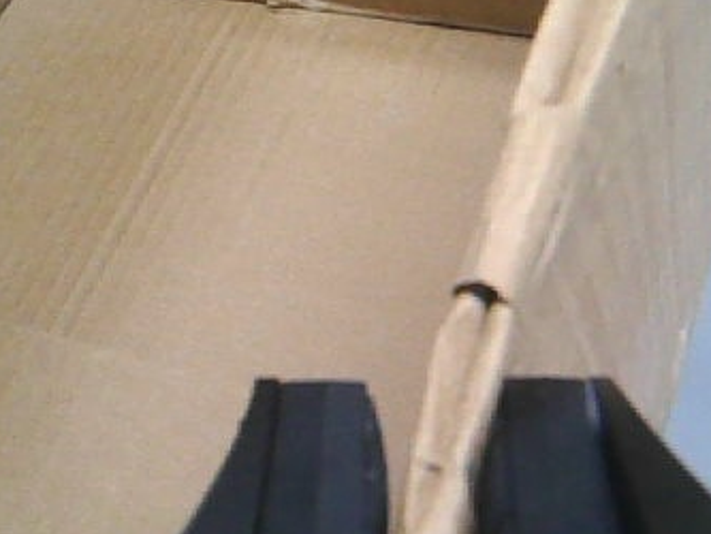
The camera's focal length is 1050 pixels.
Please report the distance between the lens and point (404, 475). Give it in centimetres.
29.2
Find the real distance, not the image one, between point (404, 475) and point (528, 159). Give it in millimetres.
200
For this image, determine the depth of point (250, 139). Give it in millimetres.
363
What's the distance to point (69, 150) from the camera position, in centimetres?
38.1
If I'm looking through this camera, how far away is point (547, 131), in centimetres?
10.3
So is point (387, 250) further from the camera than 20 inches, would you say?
nope
